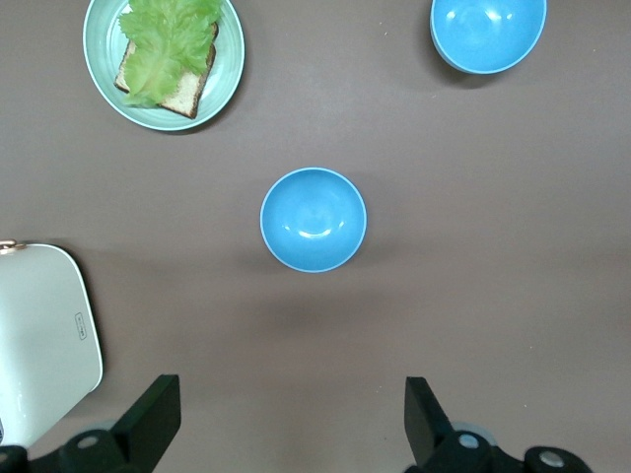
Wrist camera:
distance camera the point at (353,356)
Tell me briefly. Roughly 574 mm.
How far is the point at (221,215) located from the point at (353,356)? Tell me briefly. Somewhere around 285 mm.
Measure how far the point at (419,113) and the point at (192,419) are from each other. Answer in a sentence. They're about 565 mm apart.
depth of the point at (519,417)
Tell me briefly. 594 mm from the camera.
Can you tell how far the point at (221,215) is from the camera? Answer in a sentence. Its depth is about 536 mm.
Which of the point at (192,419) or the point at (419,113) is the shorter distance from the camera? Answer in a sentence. The nearer one is the point at (419,113).
